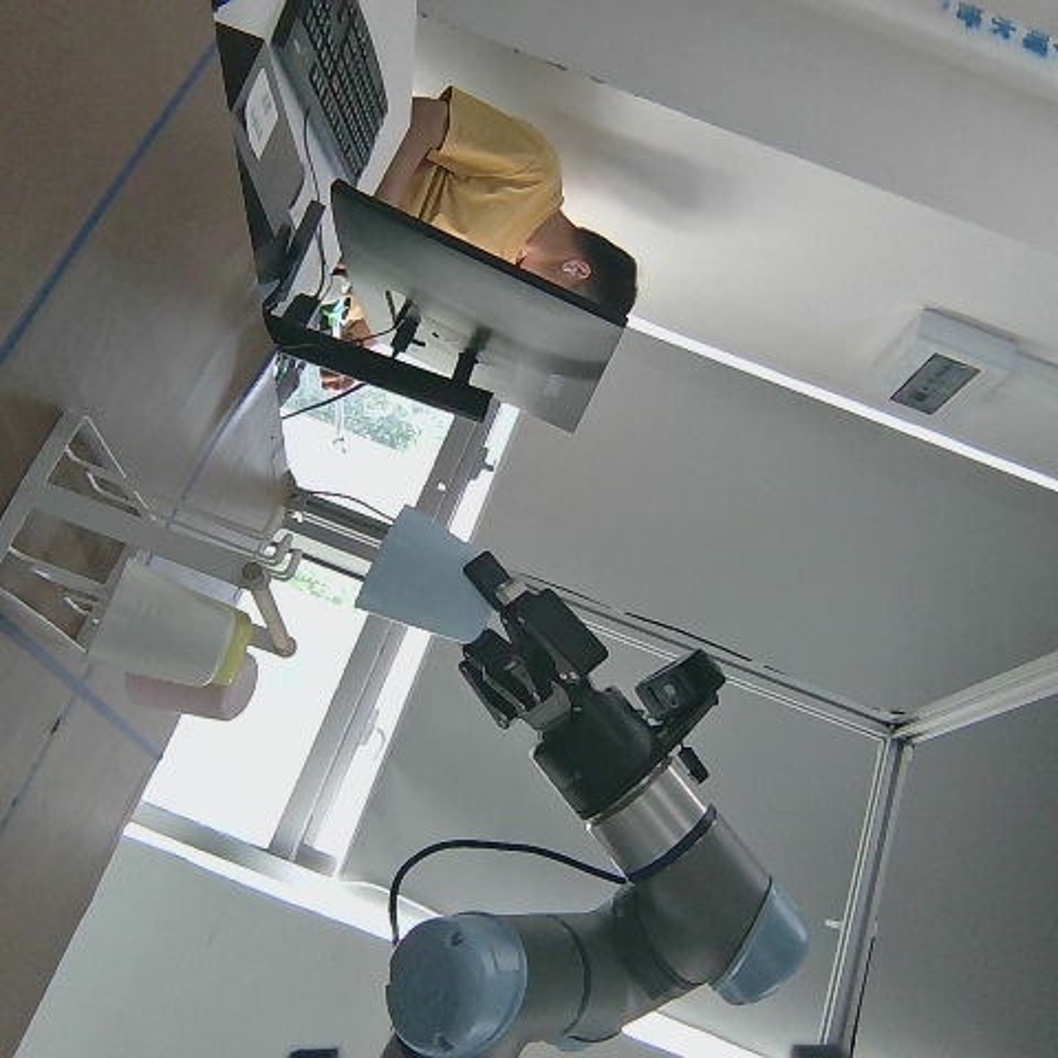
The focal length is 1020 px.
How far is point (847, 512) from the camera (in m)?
2.867
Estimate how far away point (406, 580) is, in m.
0.664
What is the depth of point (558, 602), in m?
0.653
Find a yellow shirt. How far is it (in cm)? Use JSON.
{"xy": [486, 188], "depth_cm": 218.0}
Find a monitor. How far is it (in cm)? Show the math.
Location: (541, 340)
Edge pixels: (342, 255), (598, 378)
Apparent size = √((598 - 342)² + (378 - 255)²) = 284 px
True size ≈ 31.3 cm
Distance from the camera = focal length × true size / apparent size = 1020 × 31.3 / 284 = 112.4 cm
